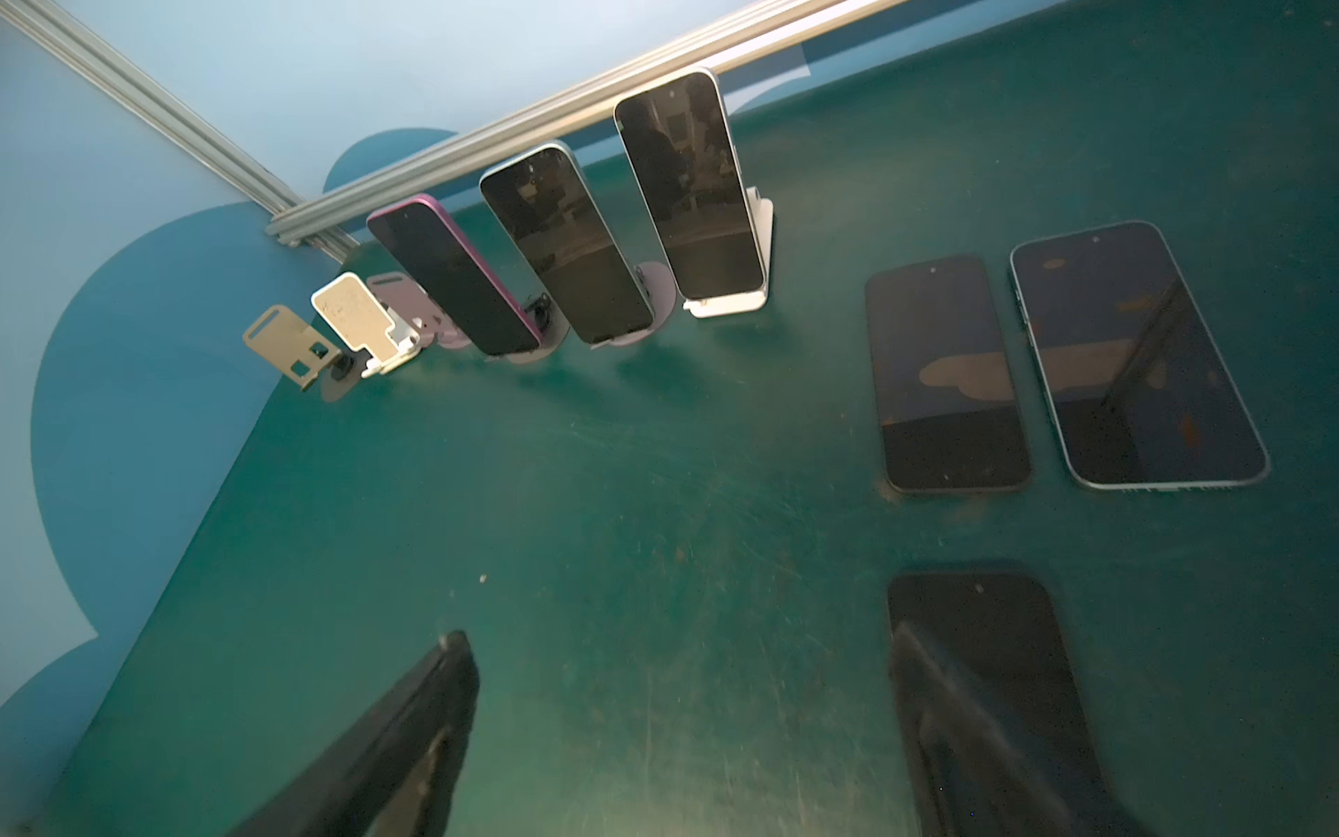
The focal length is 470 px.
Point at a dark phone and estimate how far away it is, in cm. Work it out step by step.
Position in the image: (950, 423)
Endpoints: (926, 262), (962, 491)
Span in the image = sqrt((962 - 926)**2 + (491 - 262)**2) = 232 px
True span ~ 14.6 cm
Depth = focal length * true span / span in the image = 470 * 14.6 / 232 = 29.6 cm
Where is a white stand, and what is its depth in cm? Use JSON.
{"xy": [750, 300], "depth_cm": 36.6}
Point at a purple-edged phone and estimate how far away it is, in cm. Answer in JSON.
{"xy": [420, 236], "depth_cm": 34.9}
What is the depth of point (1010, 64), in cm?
37.8
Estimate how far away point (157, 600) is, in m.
0.542
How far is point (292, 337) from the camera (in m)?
0.537
